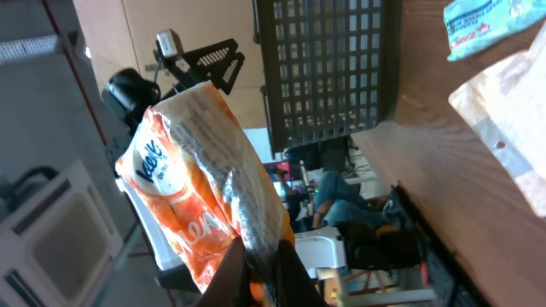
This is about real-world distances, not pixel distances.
**Question:** Can you estimate how far the spot at 492,27 is from the spot at 22,95? Roughly is fine.
**Answer:** About 155 inches

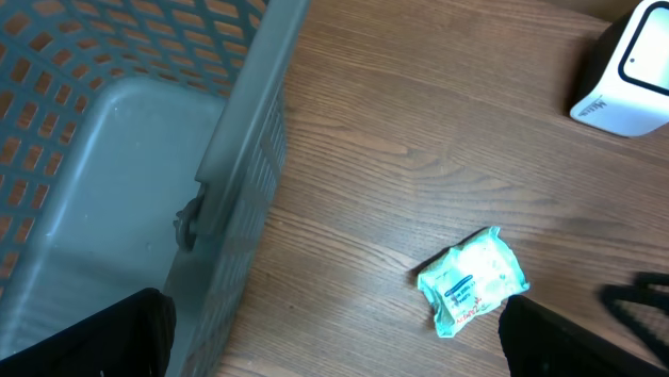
**Question:** Can you estimate how far the spot at 541,127 is from the spot at 137,37? Roughly is fine.
**Answer:** About 18 inches

